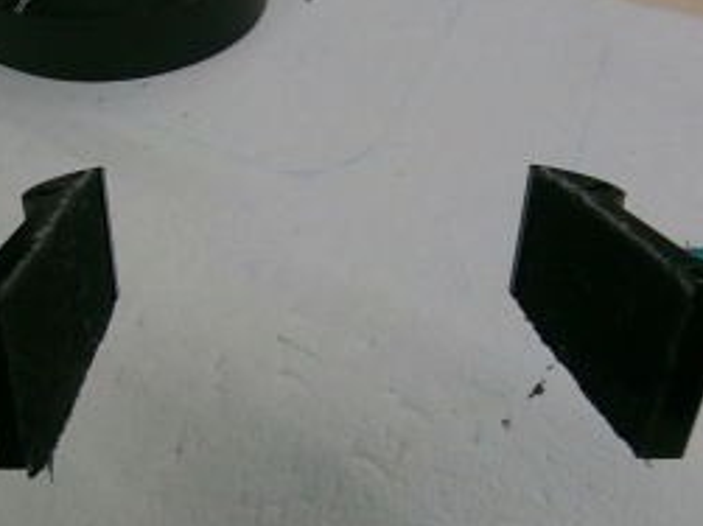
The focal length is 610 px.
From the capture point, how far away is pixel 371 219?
0.21 m

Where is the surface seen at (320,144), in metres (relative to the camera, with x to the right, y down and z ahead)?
(-0.012, -0.046, 0.234)

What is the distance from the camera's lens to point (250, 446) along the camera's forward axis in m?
0.16

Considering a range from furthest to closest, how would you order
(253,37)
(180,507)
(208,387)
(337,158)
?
(253,37) > (337,158) > (208,387) > (180,507)

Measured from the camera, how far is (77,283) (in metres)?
0.09

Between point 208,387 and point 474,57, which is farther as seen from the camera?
point 474,57

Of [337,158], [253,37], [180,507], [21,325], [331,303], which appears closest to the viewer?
[21,325]

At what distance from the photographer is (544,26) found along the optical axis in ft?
1.00

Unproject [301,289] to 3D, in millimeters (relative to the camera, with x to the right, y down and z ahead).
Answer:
(-16, 8, 189)

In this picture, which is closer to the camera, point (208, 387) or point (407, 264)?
point (208, 387)

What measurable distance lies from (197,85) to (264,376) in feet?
0.46

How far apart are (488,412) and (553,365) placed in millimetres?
26

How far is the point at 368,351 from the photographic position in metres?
0.18

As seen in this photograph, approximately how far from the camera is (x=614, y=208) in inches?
3.70

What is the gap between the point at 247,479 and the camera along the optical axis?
5.95 inches

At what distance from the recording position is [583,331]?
9.7 centimetres

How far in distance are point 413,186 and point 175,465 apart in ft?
0.42

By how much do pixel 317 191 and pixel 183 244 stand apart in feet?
0.17

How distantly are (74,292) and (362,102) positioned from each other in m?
0.18

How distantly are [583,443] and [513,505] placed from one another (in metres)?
0.03

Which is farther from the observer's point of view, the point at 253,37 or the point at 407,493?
the point at 253,37

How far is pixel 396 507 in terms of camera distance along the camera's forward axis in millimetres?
152

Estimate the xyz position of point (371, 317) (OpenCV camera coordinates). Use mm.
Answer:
(5, 16, 186)
